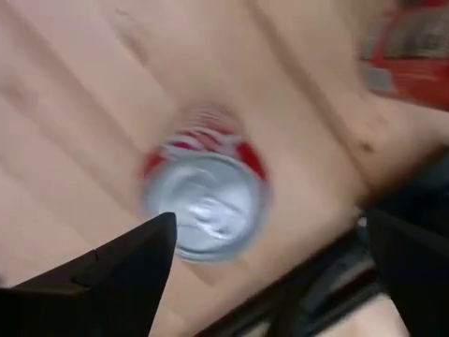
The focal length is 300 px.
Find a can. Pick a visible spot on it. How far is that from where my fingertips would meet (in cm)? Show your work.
Where the fingertips would meet: pixel (276, 222), depth ≈ 10.9 cm
Can: pixel (206, 176), depth ≈ 12.5 cm
Ahead = object depth − fingertip depth = 12.5 − 10.9 = 1.6 cm
Right of the fingertips ≈ -2.7 cm
Down from the fingertips ≈ -1.6 cm
Distance = √(ahead² + right² + down²) = √(1.6² + (-2.7)² + (-1.6)²) = 3.5 cm
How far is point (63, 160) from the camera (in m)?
0.237
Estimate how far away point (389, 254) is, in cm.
9.4
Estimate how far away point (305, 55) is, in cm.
23.0
